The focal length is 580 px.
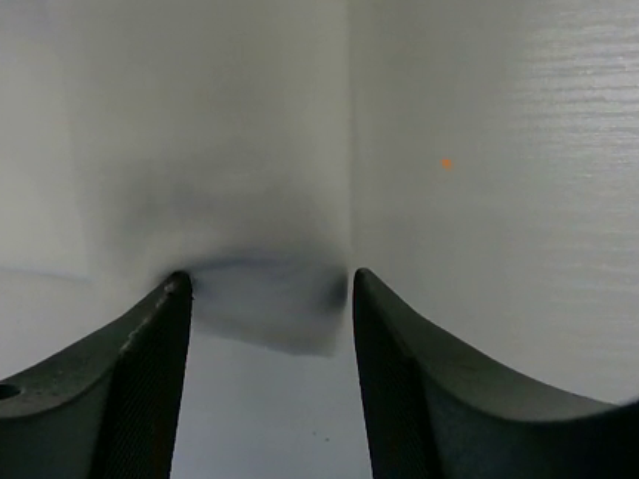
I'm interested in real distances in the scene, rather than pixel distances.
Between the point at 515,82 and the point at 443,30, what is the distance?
2.0cm

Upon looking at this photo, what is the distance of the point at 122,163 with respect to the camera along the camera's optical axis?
0.165 metres

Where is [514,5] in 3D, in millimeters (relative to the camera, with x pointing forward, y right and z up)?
(126, 42, 51)

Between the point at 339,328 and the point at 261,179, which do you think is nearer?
the point at 261,179

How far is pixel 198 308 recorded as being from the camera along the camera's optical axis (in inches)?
7.29

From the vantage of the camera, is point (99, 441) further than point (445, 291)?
No

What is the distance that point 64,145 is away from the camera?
6.58 inches

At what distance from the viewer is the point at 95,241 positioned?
182 millimetres

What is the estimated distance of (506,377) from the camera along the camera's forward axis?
89mm

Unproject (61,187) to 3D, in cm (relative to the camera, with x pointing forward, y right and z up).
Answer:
(17.5, -8.1, 1.6)

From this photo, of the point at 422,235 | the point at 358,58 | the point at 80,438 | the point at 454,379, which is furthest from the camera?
the point at 422,235

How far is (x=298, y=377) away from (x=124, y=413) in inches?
4.56

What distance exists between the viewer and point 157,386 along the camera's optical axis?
0.347 feet

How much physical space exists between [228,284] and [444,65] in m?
0.088

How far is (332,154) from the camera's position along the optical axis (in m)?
0.151

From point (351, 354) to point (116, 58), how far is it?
112 millimetres

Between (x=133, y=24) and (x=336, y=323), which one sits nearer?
(x=133, y=24)

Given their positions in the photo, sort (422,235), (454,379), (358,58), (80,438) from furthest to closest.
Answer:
(422,235) → (358,58) → (454,379) → (80,438)

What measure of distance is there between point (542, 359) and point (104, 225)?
0.137 m

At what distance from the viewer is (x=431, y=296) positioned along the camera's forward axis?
0.553 ft

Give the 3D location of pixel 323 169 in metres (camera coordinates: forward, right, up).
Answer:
(0.153, 0.001, 0.019)

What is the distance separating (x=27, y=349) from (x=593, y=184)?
205 millimetres

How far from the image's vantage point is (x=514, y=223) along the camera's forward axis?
0.152 m
